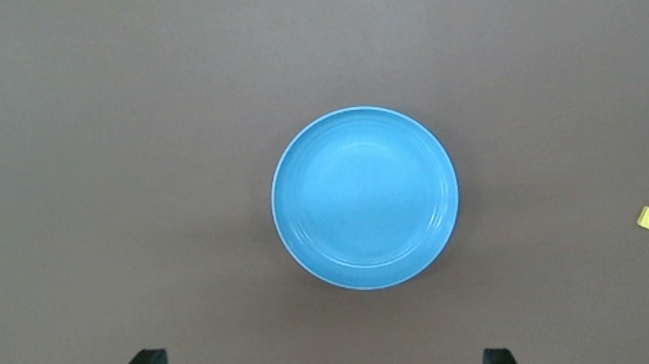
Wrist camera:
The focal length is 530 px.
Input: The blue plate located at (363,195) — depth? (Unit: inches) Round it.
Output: around 23 in
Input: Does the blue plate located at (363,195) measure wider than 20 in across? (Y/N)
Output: N
